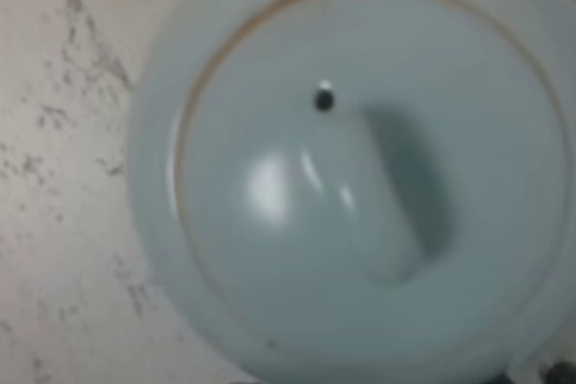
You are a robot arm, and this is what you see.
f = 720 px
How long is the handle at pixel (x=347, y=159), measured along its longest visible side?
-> 2.1 centimeters
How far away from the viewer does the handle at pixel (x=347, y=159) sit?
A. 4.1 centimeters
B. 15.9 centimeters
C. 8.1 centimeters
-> C.
